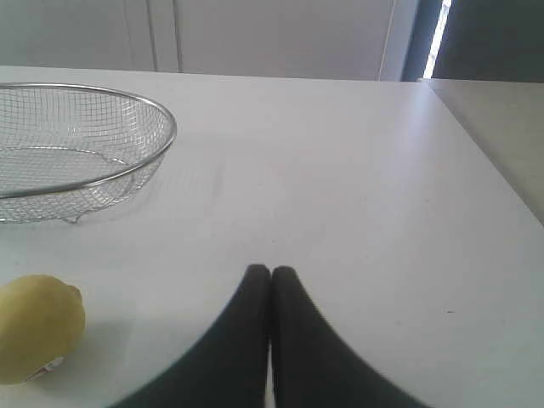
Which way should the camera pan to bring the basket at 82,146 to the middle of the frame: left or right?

Left.

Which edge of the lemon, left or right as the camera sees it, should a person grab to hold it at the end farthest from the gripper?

Left.

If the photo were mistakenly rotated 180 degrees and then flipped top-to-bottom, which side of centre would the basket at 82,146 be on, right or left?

Right.

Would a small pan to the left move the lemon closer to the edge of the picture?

No.

